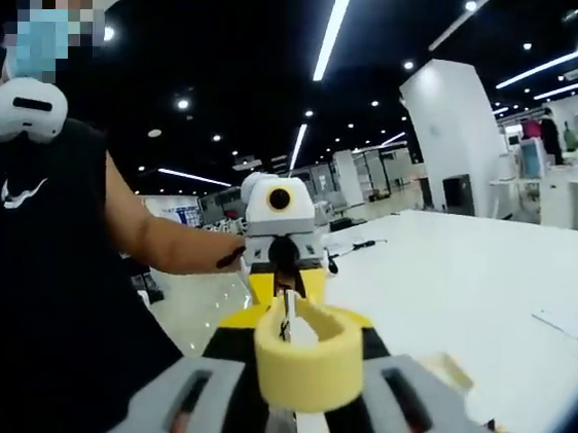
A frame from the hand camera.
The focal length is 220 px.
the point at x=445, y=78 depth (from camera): 1886 mm
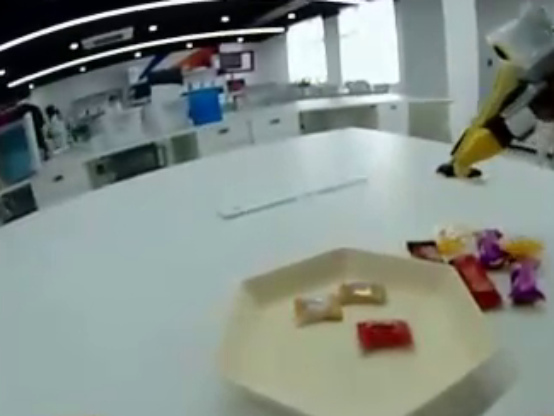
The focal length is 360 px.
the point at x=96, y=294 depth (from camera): 410 mm
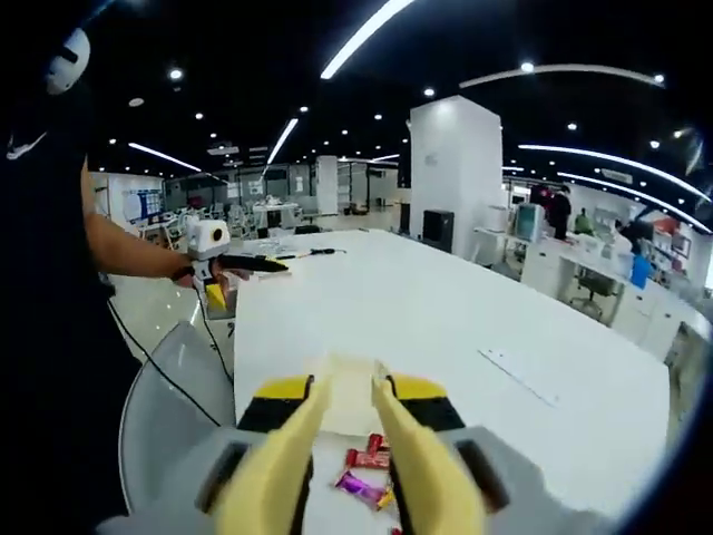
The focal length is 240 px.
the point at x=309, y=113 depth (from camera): 3536 mm
